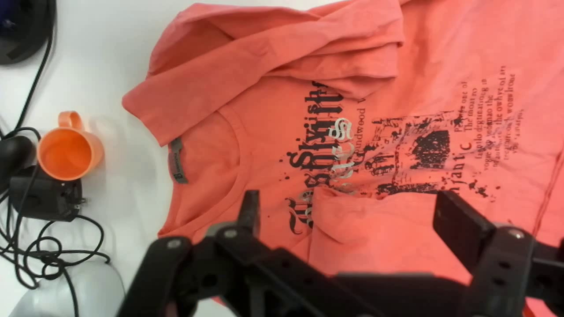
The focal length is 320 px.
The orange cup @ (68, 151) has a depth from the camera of 15 inches.
